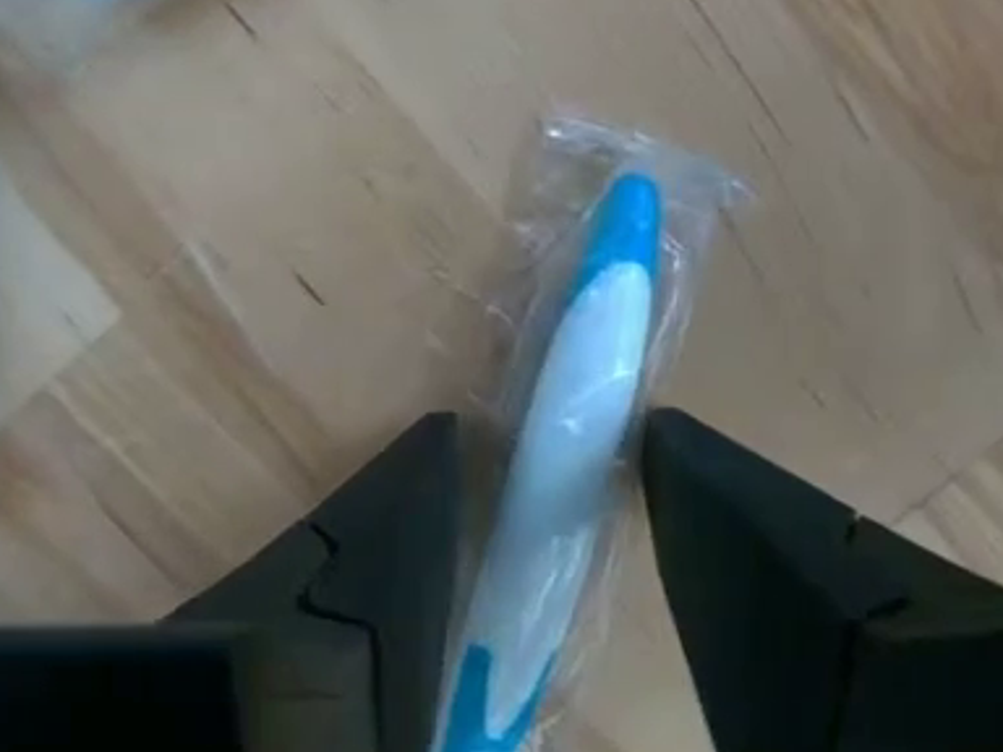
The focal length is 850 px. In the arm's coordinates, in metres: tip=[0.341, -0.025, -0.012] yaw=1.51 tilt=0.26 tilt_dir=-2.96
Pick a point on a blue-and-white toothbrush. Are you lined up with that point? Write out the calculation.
Blue-and-white toothbrush: pixel (557, 492)
Going straight down, the gripper lands at: (565, 436)
Gap right in the picture ≈ -0.001 m
Gap up in the picture ≈ -0.004 m
Picture right, in the arm's axes = (cos(yaw), sin(yaw)) = (cos(1.51), sin(1.51)) = (0.061, 0.998)
Picture up, in the arm's axes = (-sin(yaw), cos(yaw)) = (-0.998, 0.061)
Move = gap right * picture right + gap up * picture up = -0.001 * (0.061, 0.998) + (-0.004) * (-0.998, 0.061) = (0.004, -0.001) m
Target = tip + move = (0.341, -0.025) + (0.004, -0.001) = (0.345, -0.026) m
Length of the move = sqrt(0.004^2 + (-0.001)^2) = 0.004 m
Lined up (within 0.02 m)? 0.004 < 0.02, so yes
